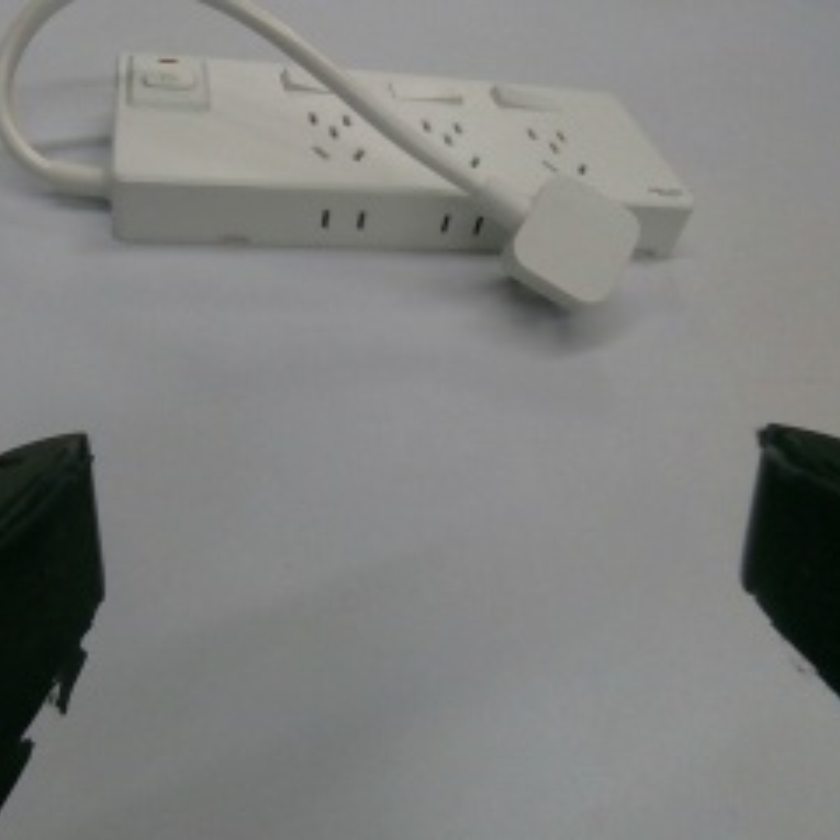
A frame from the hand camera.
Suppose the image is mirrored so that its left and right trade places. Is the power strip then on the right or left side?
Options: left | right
right
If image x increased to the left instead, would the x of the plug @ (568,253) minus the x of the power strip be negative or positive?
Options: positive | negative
negative
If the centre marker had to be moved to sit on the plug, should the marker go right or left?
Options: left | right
right
